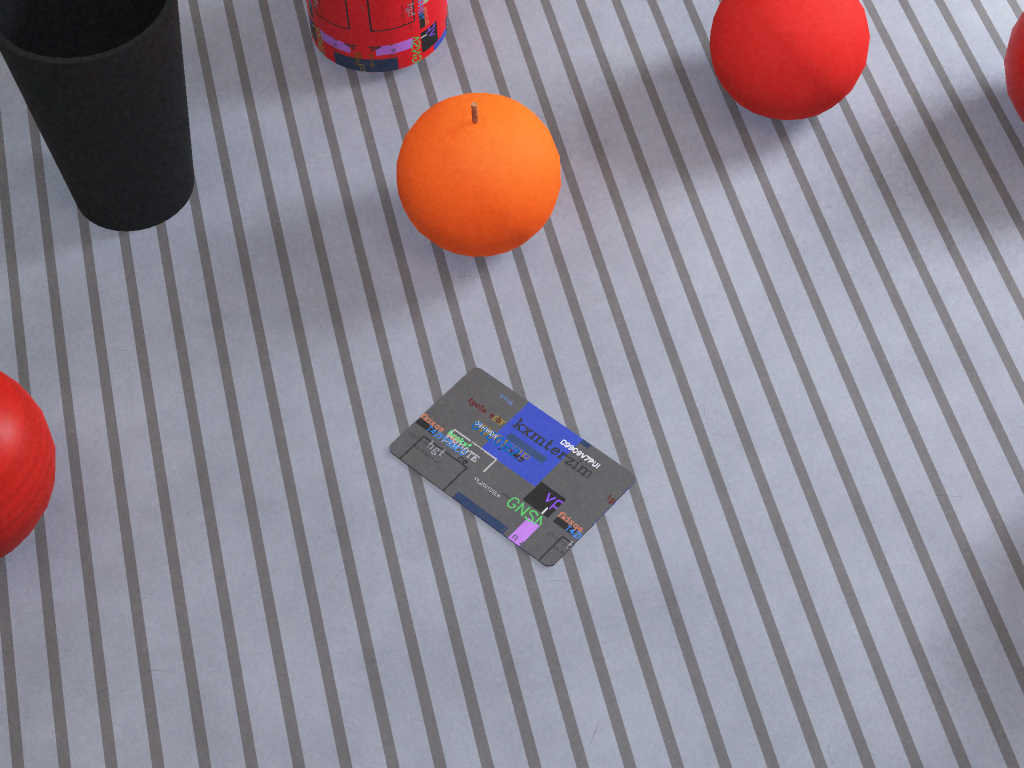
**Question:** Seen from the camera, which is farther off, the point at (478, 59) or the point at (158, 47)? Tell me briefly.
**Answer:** Looks like the point at (478, 59).

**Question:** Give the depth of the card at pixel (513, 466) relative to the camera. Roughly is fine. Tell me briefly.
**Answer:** About 750mm from the camera.

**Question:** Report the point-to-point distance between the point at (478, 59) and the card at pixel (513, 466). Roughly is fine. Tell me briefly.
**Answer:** They're about 229mm apart.

